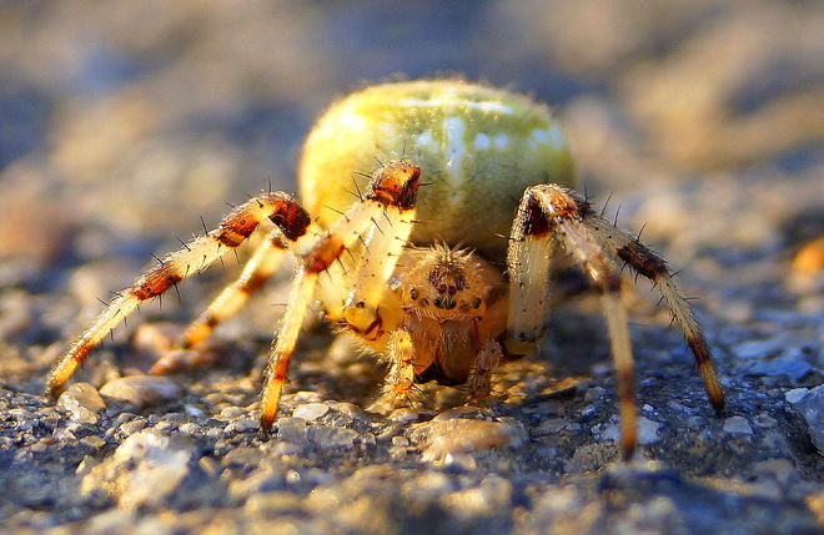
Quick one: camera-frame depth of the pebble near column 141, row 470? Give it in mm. 44 millimeters
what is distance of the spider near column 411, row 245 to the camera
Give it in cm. 5.3 centimeters
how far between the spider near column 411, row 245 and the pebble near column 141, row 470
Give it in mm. 17 millimeters
